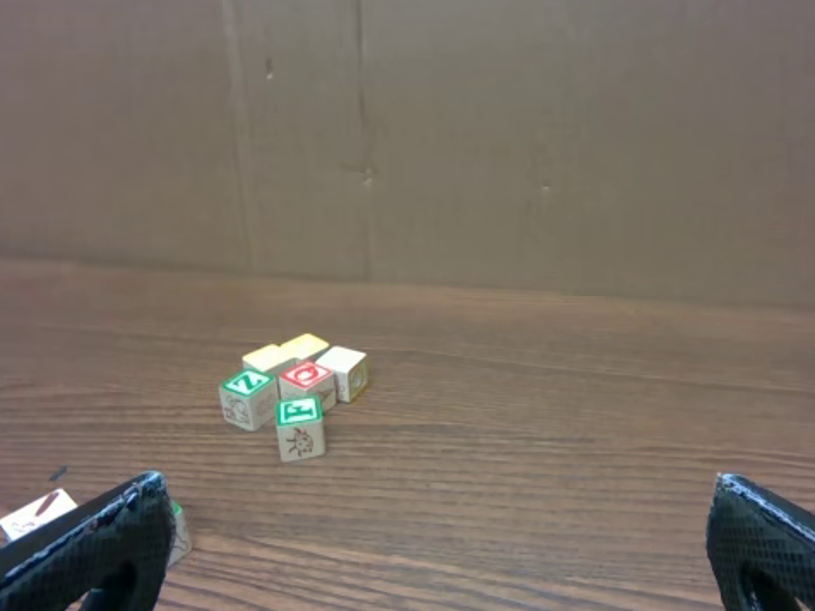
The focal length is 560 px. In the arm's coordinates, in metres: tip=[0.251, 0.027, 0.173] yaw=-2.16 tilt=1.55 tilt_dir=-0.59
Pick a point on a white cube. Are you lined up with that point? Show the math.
White cube: at (307, 380)
Where the gripper would land if it went straight down: below the image
Offset right in the image ≈ -0.096 m
Offset up in the image ≈ 0.273 m
Image right, in the arm's axes = (cos(yaw), sin(yaw)) = (cos(-2.16), sin(-2.16)) = (-0.556, -0.831)
Image up, in the arm's axes = (-sin(yaw), cos(yaw)) = (0.831, -0.556)
Move = offset right * image right + offset up * image up = -0.096 * (-0.556, -0.831) + 0.273 * (0.831, -0.556) = (0.280, -0.072) m
New position = tip + move = (0.251, 0.027) + (0.280, -0.072) = (0.531, -0.045) m
Distance to move = sqrt(0.280^2 + (-0.072)^2) = 0.289 m
Lined up (within 0.02 m)? 0.289 >= 0.02, so no
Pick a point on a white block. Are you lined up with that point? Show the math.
White block: at (24, 516)
Where the gripper would land if it went straight down: below the image
Offset right in the image ≈ -0.218 m
Offset up in the image ≈ 0.141 m
Image right, in the arm's axes = (cos(yaw), sin(yaw)) = (cos(-2.16), sin(-2.16)) = (-0.556, -0.831)
Image up, in the arm's axes = (-sin(yaw), cos(yaw)) = (0.831, -0.556)
Move = offset right * image right + offset up * image up = -0.218 * (-0.556, -0.831) + 0.141 * (0.831, -0.556) = (0.238, 0.103) m
New position = tip + move = (0.251, 0.027) + (0.238, 0.103) = (0.489, 0.130) m
Distance to move = sqrt(0.238^2 + 0.103^2) = 0.259 m
Lined up (within 0.02 m)? 0.259 >= 0.02, so no
